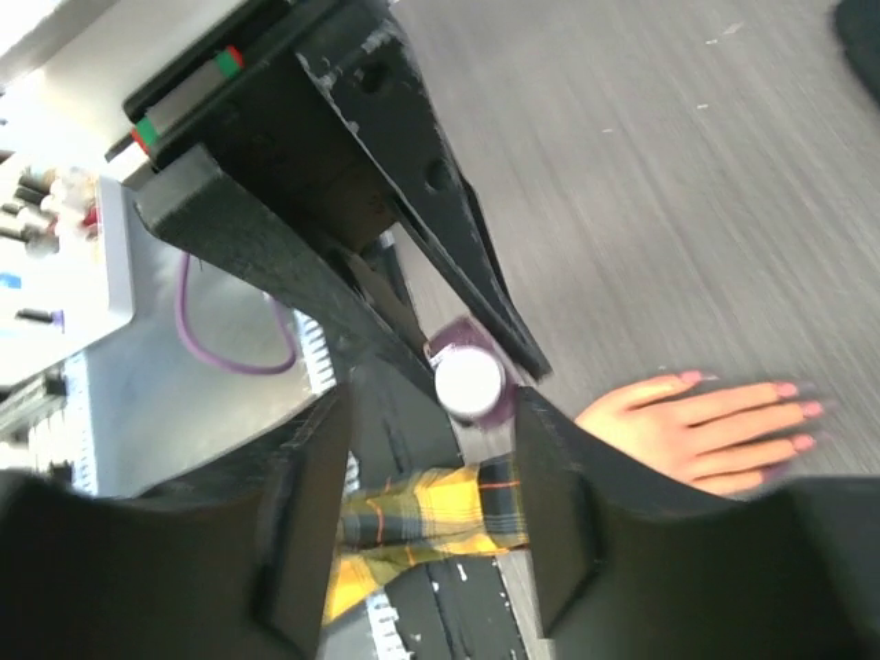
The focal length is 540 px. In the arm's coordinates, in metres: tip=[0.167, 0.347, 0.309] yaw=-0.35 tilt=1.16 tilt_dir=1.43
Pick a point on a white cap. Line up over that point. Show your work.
White cap: at (469, 377)
Where the gripper would land: (600, 438)
Offset right in the picture ≈ 0.018 m (measured parallel to the ground, though from here the point appears left of the landing spot)
Offset up in the picture ≈ 0.001 m
Picture right, in the arm's axes = (cos(yaw), sin(yaw)) = (cos(-0.35), sin(-0.35)) = (0.939, -0.343)
Picture up, in the arm's axes = (-sin(yaw), cos(yaw)) = (0.343, 0.939)
Move = offset right * picture right + offset up * picture up = 0.018 * (0.939, -0.343) + 0.001 * (0.343, 0.939) = (0.017, -0.005) m
Target = tip + move = (0.167, 0.347) + (0.017, -0.005) = (0.184, 0.342) m
Length of the move = sqrt(0.017^2 + (-0.005)^2) = 0.018 m
Lined up before moving (within 0.02 m)? 0.018 < 0.02, so yes
